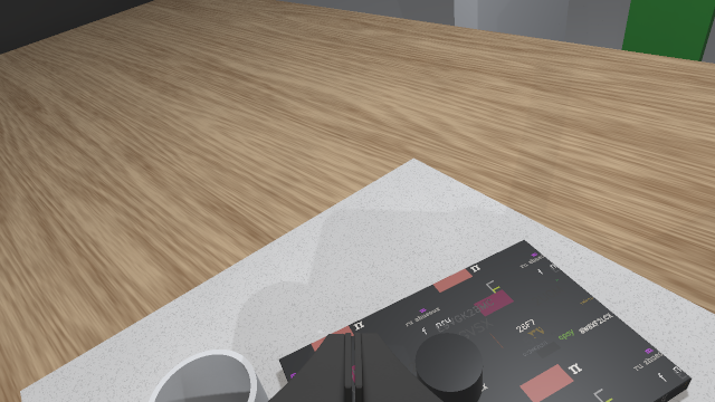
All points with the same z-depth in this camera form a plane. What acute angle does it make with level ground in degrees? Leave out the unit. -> 52
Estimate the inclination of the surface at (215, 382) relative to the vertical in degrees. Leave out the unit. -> 1
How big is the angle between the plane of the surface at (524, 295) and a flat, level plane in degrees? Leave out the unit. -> 0
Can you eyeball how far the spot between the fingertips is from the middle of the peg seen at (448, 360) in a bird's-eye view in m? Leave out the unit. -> 0.060
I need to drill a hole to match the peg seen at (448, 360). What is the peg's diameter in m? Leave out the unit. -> 0.035
